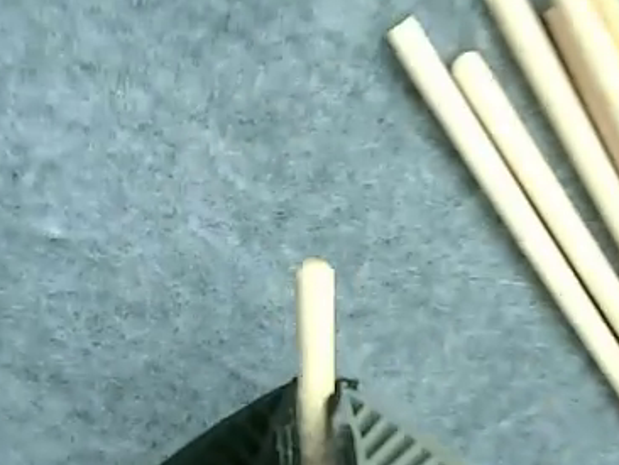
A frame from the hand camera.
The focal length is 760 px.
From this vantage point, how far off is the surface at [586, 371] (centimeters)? About 16.6 centimeters
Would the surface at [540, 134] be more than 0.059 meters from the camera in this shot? Yes
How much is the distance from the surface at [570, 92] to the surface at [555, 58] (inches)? About 0.3 inches
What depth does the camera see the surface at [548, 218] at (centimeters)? About 15.1 centimeters
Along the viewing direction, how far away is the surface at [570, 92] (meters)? About 0.142 meters
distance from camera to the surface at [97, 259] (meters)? About 0.163 meters
